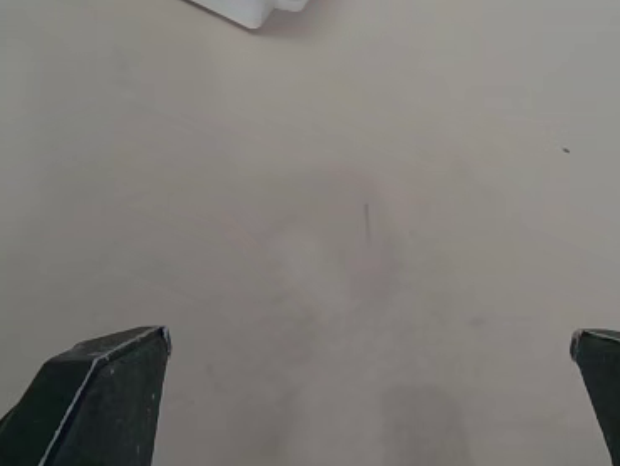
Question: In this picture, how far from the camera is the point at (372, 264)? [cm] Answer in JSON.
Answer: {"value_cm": 19.1}

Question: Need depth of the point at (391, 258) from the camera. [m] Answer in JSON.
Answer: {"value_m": 0.193}

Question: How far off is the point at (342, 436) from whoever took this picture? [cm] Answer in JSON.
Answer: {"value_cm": 16.2}

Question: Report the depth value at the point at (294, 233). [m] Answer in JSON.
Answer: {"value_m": 0.190}

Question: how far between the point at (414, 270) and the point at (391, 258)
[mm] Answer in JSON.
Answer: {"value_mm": 8}

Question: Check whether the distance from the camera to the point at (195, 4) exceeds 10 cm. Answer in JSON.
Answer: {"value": true}

